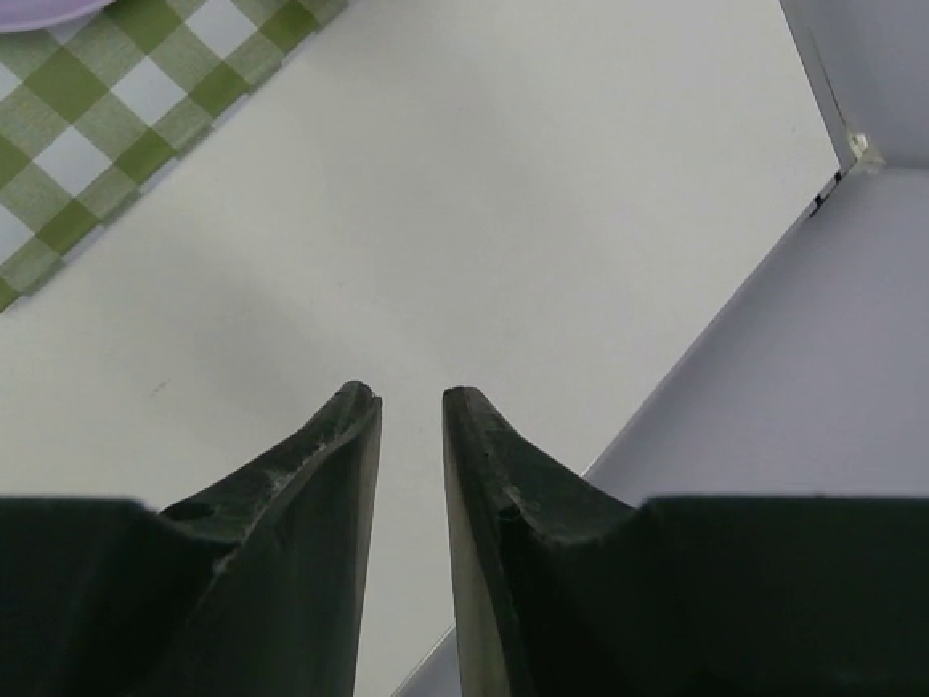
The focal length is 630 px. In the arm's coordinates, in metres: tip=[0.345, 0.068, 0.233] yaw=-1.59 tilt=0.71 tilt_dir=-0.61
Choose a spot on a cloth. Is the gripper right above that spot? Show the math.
Cloth: at (45, 129)
Going straight down, the gripper lands at: (240, 239)
Error right in the picture ≈ -0.084 m
Error up in the picture ≈ 0.057 m
Picture right, in the arm's axes = (cos(yaw), sin(yaw)) = (cos(-1.59), sin(-1.59)) = (-0.019, -1.000)
Picture up, in the arm's axes = (-sin(yaw), cos(yaw)) = (1.000, -0.019)
Move = error right × picture right + error up × picture up = -0.084 × (-0.019, -1.000) + 0.057 × (1.000, -0.019) = (0.059, 0.083) m
Goal = tip + move = (0.345, 0.068) + (0.059, 0.083) = (0.404, 0.151) m
Length of the move = √(0.059² + 0.083²) = 0.102 m
Lined up (within 0.02 m)? 0.102 ≥ 0.02, so no
